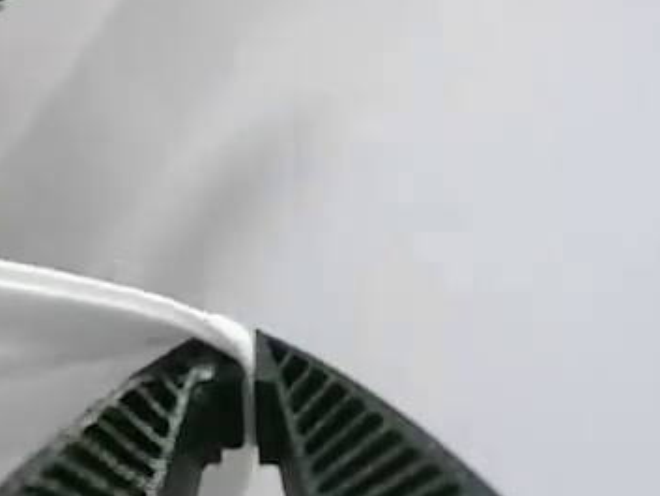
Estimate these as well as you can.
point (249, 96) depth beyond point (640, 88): 0.357 meters
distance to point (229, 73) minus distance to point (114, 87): -0.209 meters
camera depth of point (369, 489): 0.098 meters
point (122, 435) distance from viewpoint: 0.108 meters
